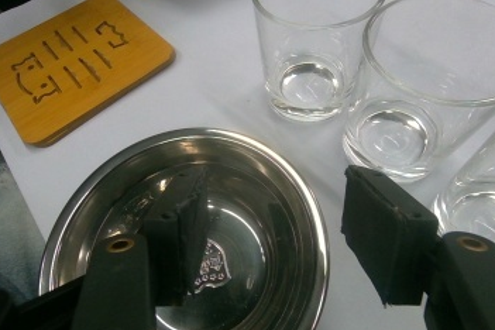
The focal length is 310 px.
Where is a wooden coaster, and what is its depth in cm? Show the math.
Position in the image: (65, 66)
Edge pixels: (4, 107), (138, 18)
Apparent size = sqrt((138 - 4)^2 + (107 - 18)^2) = 161 px
Real size ≈ 14.0 cm
Distance = focal length * real size / apparent size = 310 * 14.0 / 161 = 27.0 cm
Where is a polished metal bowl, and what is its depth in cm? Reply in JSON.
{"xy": [263, 274], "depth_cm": 17.6}
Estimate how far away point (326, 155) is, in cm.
21.3
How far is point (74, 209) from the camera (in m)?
0.158
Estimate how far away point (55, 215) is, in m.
0.209
